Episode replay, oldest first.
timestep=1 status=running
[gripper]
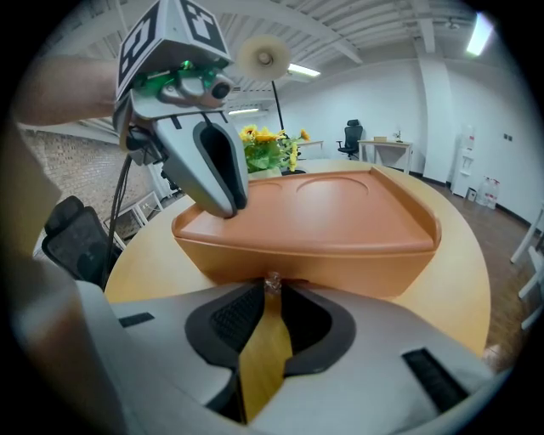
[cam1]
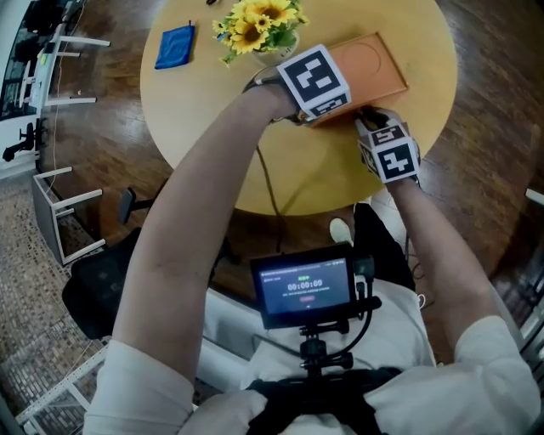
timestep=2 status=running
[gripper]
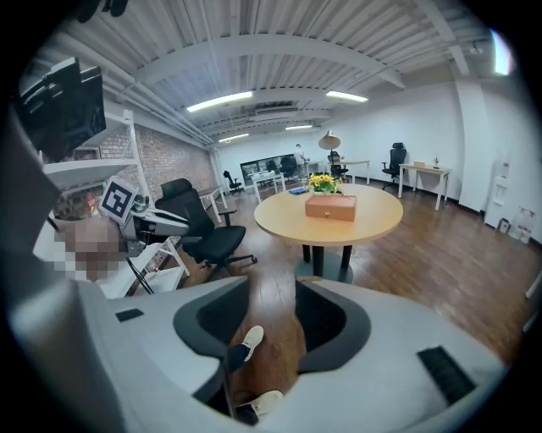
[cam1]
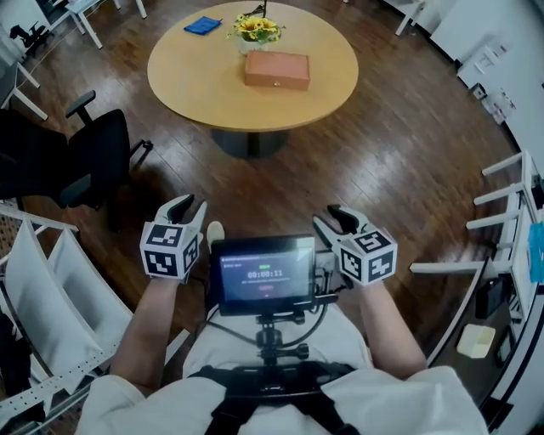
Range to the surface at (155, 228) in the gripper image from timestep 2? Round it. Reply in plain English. Looks like 8 inches.
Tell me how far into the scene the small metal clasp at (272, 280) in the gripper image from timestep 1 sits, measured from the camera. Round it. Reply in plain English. It's 4 inches away.
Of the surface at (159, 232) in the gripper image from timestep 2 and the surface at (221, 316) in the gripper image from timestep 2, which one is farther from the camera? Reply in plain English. The surface at (159, 232) in the gripper image from timestep 2.
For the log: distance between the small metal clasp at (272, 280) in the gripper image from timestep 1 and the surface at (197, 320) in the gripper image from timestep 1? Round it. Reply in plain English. My estimate is 3 inches.
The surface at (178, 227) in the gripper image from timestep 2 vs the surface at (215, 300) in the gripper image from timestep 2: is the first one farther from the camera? Yes.
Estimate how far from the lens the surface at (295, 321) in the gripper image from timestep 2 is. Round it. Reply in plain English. 29 inches from the camera.
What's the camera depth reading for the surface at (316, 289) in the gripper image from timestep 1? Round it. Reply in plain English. 3 inches, roughly.
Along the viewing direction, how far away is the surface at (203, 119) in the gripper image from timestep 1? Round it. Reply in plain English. Roughly 4 inches.
